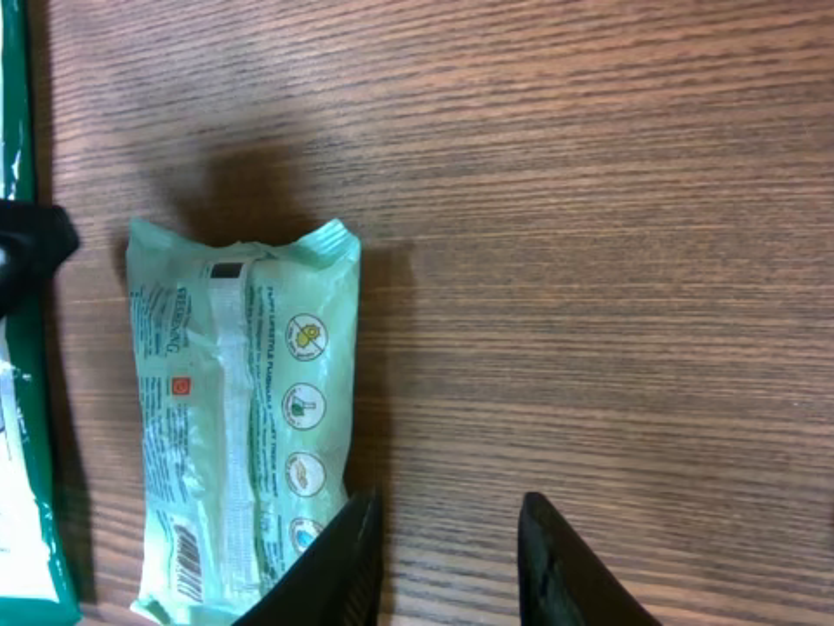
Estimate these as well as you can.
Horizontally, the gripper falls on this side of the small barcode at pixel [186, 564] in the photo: right
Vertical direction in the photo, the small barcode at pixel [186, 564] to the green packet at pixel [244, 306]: up.
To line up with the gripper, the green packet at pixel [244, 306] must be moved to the right in this image.
